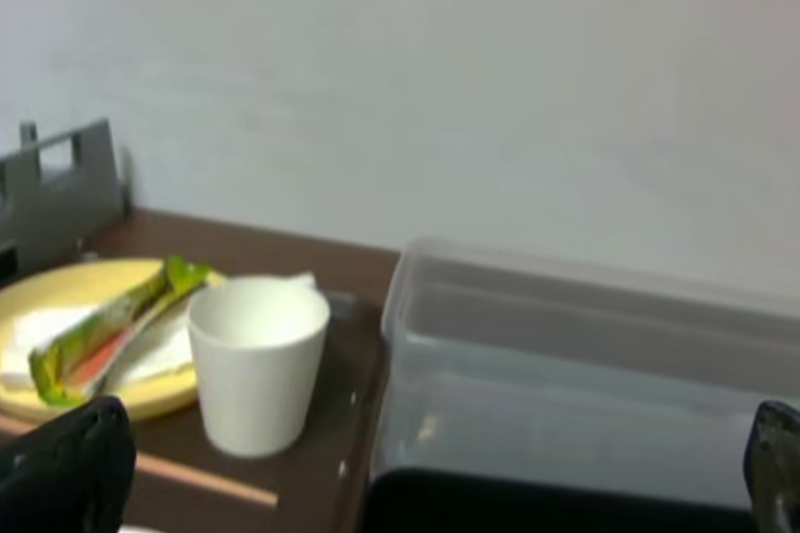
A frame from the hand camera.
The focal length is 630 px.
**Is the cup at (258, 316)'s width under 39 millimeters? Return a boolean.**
False

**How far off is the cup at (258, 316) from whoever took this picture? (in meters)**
It's roughly 0.377 meters from the lens.

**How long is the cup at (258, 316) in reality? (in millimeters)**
Looks like 101 millimeters.

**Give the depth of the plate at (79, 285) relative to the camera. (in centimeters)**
It's 48.1 centimeters away.

